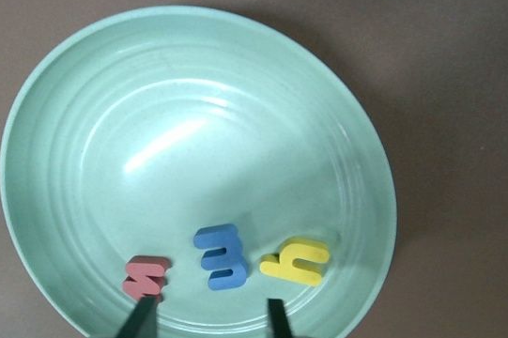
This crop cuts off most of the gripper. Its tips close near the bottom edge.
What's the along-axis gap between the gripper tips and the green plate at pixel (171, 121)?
1.1 inches
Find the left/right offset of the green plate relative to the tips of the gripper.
Left by 0.8 inches
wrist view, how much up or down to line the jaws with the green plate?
Up by 3.7 inches
